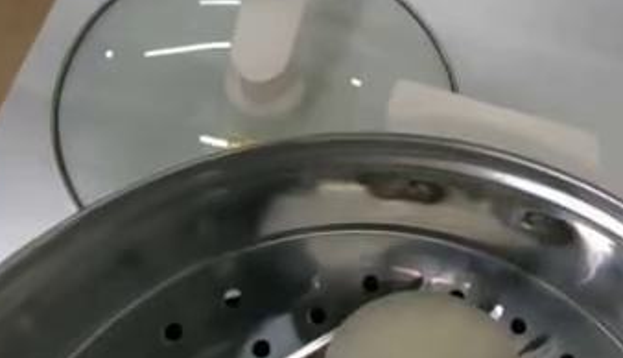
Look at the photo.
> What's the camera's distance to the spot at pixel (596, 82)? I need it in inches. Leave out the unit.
18.3
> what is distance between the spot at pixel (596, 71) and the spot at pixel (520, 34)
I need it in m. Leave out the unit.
0.068
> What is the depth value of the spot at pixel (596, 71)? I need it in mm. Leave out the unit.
470
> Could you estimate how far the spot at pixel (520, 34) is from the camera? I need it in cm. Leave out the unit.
48.6
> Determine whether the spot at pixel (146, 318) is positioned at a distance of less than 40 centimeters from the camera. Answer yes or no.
yes
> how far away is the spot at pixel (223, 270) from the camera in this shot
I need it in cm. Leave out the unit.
23.2
